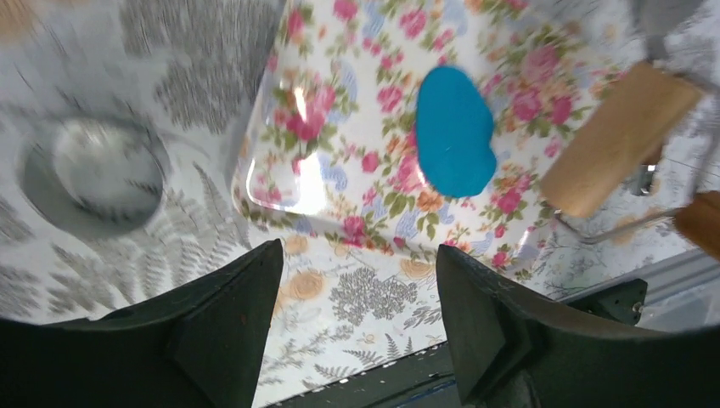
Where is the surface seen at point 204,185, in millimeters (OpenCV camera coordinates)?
(-109, -15, 252)

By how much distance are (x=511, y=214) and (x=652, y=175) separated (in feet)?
0.52

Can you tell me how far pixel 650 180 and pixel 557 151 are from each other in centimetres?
11.8

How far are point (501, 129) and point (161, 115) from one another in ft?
0.85

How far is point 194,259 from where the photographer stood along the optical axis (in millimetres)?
268

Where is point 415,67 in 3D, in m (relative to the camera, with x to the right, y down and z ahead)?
(0.040, -0.103, 0.268)

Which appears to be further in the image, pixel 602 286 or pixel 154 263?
pixel 602 286

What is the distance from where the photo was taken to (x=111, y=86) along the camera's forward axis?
8.51 inches

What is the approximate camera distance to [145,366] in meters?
0.06

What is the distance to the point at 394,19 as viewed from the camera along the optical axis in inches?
9.95

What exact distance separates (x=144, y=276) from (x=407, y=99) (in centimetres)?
23.2

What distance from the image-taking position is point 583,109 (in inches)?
13.20

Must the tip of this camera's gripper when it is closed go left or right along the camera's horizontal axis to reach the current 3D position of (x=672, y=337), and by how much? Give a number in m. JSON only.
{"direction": "right", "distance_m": 0.036}

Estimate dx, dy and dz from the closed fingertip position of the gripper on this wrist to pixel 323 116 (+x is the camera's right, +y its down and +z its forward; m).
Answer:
(-0.025, -0.083, 0.111)

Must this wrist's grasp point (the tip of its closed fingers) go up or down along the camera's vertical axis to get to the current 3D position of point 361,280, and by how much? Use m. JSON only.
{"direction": "down", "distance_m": 0.045}

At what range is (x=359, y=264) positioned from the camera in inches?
12.42

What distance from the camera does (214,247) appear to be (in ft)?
0.89

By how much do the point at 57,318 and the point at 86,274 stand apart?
0.04 m

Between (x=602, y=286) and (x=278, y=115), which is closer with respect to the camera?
(x=278, y=115)

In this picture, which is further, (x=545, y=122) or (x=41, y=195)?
(x=545, y=122)

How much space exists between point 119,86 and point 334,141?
13.8cm

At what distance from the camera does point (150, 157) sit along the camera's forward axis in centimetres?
23.6

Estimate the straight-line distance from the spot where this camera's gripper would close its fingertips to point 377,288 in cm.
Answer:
18.9

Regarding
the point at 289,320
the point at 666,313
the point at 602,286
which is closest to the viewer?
the point at 289,320

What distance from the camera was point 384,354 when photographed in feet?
1.19

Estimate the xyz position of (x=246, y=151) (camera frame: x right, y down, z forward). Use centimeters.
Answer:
(-8.0, -3.9, 25.3)

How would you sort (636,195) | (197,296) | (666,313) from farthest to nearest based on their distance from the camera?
(666,313) → (636,195) → (197,296)
